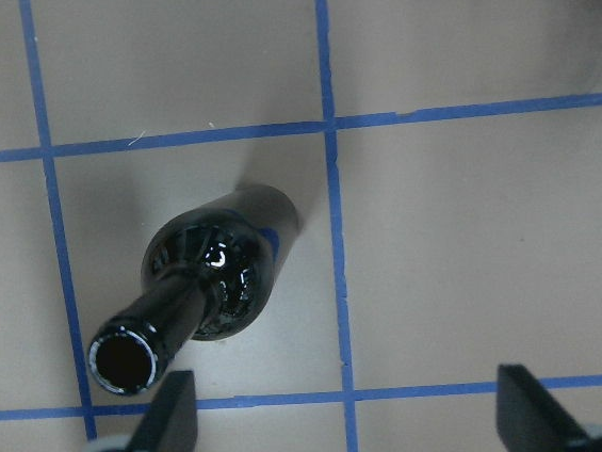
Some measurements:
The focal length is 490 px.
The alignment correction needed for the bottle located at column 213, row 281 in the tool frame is 0.054 meters left and 0.014 meters up.
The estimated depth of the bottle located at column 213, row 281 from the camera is 0.222 meters.
